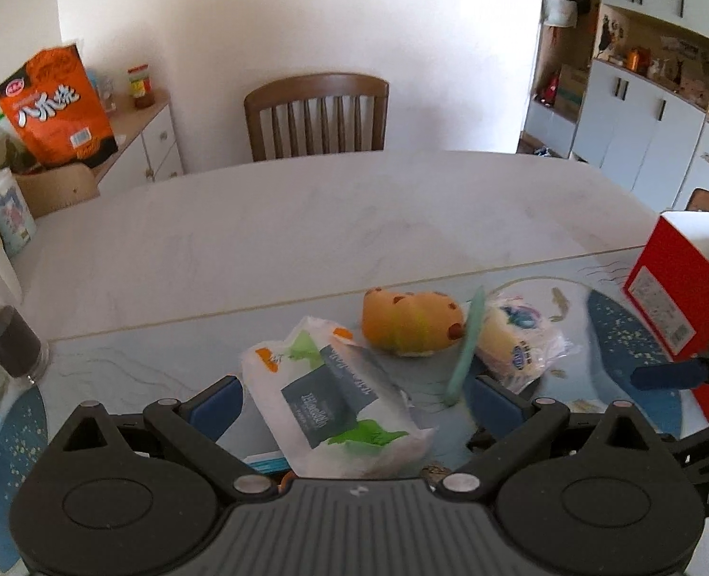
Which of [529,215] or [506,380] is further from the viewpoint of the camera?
[529,215]

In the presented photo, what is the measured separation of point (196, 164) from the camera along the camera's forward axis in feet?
3.560

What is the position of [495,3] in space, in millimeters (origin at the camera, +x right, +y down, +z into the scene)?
(482, -986, 861)

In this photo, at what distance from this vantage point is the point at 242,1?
0.753m

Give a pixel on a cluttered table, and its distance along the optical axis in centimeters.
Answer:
(314, 225), 40.4 centimeters

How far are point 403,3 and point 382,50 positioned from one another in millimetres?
184

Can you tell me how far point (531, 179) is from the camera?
0.518 metres

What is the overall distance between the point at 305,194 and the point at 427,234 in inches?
6.64

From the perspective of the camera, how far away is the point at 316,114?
1.038m

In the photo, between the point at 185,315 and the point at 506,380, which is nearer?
the point at 506,380

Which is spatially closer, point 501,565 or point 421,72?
point 501,565

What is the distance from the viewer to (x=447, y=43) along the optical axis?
0.966 meters

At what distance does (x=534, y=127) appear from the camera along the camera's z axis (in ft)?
8.563

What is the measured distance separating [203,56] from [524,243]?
103.4cm

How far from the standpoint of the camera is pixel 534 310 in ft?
0.854

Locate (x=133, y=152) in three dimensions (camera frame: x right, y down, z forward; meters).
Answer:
(-0.495, -0.306, 0.647)

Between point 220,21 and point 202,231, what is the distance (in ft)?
2.771

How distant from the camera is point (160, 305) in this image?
0.312 metres
